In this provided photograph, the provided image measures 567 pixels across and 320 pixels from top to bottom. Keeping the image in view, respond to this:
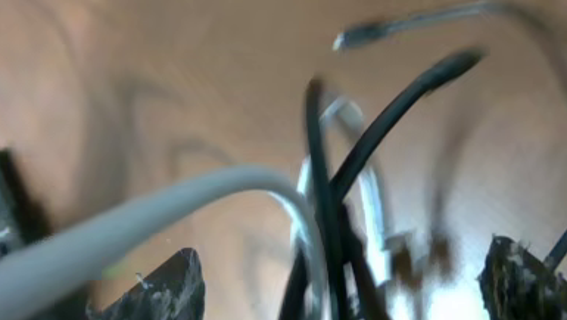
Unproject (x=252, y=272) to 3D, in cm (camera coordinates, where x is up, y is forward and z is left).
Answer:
(-7.2, 32.2, 1.9)

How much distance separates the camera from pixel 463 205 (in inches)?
9.36

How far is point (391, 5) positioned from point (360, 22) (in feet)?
0.074

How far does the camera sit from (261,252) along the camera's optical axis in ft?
1.044

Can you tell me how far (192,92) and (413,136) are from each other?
19.4cm

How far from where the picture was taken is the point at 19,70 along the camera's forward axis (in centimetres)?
58.7

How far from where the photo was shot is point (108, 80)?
0.462m

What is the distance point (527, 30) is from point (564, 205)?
0.088 m

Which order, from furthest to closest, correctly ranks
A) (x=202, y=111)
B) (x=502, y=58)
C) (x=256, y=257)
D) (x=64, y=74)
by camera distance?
(x=64, y=74) > (x=202, y=111) > (x=256, y=257) > (x=502, y=58)

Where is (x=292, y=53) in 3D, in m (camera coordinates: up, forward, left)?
(0.072, 0.322, -0.007)

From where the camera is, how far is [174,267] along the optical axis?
8.9 centimetres

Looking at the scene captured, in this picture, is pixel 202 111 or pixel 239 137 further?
pixel 202 111

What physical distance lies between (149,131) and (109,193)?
70 millimetres

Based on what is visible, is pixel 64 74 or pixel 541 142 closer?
pixel 541 142

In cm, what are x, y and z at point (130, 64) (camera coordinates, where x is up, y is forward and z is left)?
(8.7, 44.3, 13.7)

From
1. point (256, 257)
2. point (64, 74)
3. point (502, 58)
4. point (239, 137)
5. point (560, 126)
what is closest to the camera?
point (560, 126)

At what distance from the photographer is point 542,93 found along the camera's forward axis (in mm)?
218

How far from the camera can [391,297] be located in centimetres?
25.8

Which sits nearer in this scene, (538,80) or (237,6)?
(538,80)

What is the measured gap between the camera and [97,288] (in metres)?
0.428

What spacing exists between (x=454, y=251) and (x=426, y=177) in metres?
0.040

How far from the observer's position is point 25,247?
472 mm

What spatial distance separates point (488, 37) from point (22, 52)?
54.8cm
